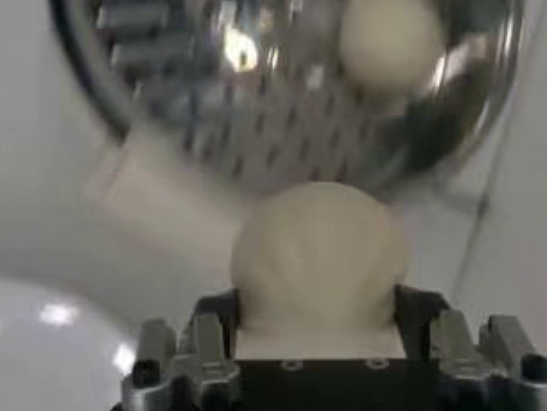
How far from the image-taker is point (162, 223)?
316mm

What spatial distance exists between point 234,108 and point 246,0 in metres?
0.072

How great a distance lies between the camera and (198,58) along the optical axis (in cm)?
37.1

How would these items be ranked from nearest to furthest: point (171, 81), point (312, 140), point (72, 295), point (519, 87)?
point (171, 81) → point (312, 140) → point (72, 295) → point (519, 87)

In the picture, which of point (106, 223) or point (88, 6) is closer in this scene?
point (88, 6)

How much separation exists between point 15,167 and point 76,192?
49 millimetres

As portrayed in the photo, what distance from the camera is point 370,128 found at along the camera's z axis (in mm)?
420

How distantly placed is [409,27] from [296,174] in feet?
0.412

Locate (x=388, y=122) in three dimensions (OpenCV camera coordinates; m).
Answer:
(0.082, -0.059, 0.417)

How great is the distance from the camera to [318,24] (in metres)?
0.400

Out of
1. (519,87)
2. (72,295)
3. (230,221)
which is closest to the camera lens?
(230,221)

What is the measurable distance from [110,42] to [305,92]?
0.133m

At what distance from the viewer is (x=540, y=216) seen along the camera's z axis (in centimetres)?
60.0

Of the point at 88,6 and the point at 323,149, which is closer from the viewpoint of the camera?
the point at 88,6

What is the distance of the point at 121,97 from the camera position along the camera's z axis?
0.330m

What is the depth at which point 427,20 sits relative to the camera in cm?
39.1

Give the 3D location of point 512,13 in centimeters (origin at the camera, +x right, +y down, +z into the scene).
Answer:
(15.9, -12.8, 38.1)

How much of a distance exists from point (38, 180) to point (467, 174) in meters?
0.429

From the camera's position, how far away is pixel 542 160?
0.622 meters

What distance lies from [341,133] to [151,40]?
0.144 metres

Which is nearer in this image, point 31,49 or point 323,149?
point 323,149

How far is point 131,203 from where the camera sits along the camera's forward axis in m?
0.309

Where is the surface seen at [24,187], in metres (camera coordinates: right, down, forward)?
(-0.194, -0.015, 0.466)
